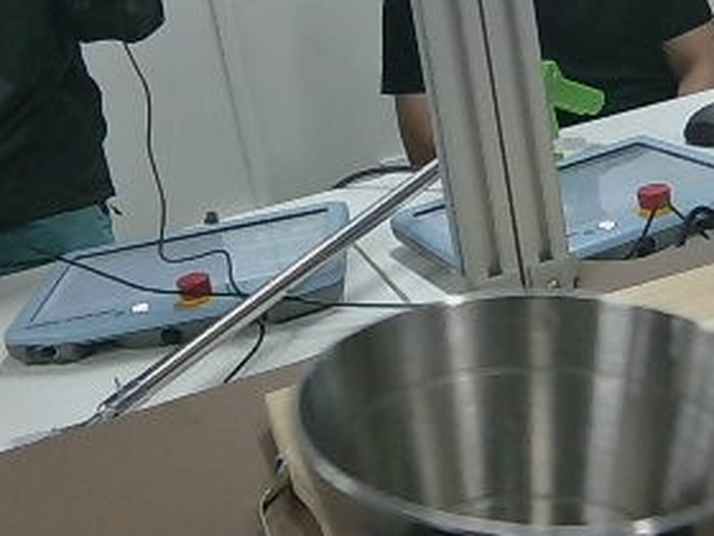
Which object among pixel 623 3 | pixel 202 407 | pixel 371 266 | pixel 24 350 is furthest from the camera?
pixel 623 3

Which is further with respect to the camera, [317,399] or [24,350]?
[24,350]

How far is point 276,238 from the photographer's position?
44.90 inches

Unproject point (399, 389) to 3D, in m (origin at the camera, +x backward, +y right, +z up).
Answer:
(-0.181, 0.006, -0.018)

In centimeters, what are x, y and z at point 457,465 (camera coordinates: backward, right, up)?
(-18.5, 1.6, -3.0)

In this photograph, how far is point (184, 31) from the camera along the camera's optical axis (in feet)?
8.219

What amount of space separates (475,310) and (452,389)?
0.013 m

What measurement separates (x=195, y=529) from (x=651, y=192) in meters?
0.588

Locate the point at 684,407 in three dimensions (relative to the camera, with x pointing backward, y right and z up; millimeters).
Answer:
(-175, 49, -21)

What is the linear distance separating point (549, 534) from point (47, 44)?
4.901 feet

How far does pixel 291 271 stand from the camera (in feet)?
3.241

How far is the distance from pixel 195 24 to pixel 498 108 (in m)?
1.961

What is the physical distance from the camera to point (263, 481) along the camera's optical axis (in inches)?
22.22

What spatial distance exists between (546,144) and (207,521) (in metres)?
0.273

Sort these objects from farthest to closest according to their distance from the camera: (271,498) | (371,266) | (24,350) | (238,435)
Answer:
(371,266)
(24,350)
(238,435)
(271,498)

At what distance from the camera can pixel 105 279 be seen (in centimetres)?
113.6

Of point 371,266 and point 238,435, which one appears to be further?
point 371,266

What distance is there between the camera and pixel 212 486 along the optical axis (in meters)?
0.571

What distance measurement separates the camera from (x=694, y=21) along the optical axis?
5.710ft

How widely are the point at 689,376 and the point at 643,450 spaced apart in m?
0.014

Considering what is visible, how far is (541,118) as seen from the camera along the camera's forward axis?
2.132 feet

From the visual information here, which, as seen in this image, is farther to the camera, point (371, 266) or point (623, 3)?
point (623, 3)

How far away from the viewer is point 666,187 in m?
1.000
